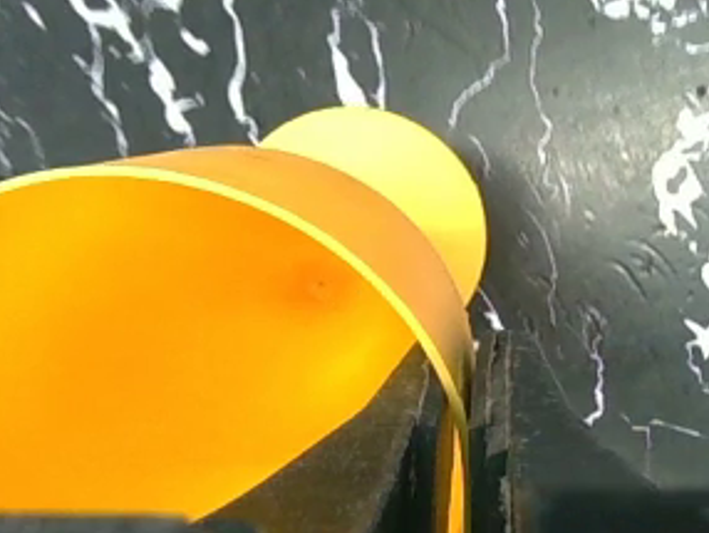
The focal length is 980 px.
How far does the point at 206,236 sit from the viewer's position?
17.4 cm

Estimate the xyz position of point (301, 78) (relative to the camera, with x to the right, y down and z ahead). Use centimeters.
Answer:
(-1.9, -7.0, 36.8)

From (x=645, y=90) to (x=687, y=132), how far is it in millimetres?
21

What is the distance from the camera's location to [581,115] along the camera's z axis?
33.4 centimetres

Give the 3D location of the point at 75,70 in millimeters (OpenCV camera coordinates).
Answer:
(-106, -76, 398)

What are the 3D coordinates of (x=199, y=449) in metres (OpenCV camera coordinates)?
(-0.026, 0.032, 0.177)

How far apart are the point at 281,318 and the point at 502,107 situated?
0.179 metres

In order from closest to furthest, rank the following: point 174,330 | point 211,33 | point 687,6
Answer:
point 174,330 → point 687,6 → point 211,33

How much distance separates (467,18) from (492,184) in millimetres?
61

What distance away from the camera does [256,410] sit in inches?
7.27

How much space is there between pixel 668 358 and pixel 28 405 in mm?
233

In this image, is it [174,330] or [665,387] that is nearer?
[174,330]

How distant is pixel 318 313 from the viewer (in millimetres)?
197

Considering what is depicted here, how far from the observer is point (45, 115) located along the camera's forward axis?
40.2cm

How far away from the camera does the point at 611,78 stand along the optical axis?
331 millimetres

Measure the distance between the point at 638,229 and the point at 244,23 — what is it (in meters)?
0.166

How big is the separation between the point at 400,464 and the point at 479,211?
25.6 cm

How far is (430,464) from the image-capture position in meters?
0.105

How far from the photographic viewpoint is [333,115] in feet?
1.171

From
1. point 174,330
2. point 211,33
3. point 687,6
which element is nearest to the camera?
point 174,330

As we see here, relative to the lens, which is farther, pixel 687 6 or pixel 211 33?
pixel 211 33

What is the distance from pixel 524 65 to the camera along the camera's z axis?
341 millimetres
